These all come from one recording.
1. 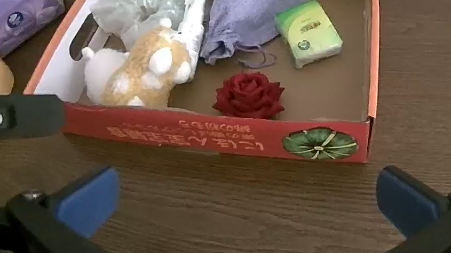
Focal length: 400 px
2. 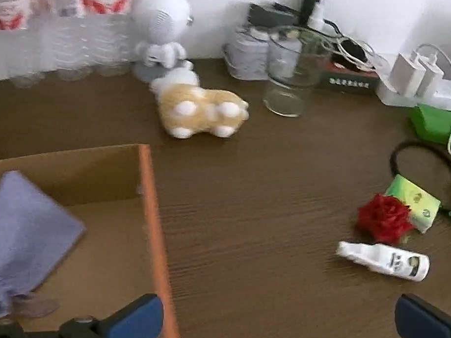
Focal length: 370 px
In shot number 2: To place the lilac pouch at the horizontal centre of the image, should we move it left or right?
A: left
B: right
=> B
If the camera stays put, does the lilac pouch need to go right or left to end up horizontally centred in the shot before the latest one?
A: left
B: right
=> B
